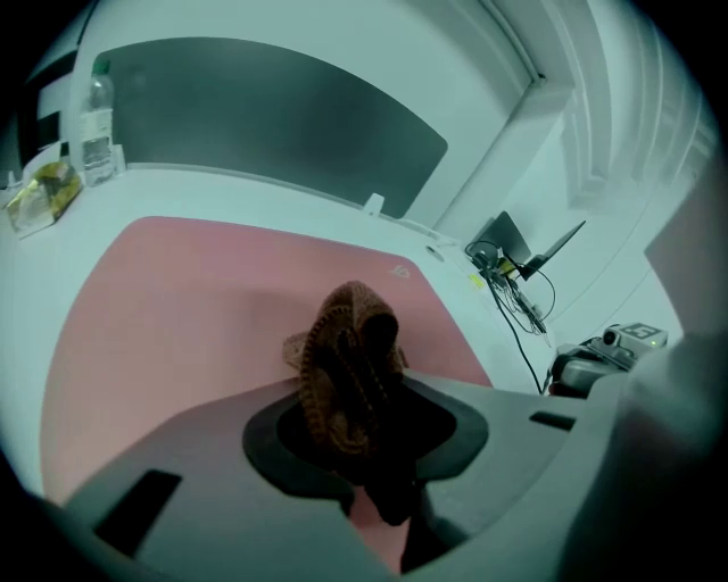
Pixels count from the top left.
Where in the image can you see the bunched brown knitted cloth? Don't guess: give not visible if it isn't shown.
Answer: (346, 364)
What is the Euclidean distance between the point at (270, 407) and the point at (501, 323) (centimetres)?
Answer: 51.4
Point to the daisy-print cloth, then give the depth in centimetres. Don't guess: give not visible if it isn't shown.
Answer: not visible
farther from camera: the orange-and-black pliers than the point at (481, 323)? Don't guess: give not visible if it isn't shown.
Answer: not visible
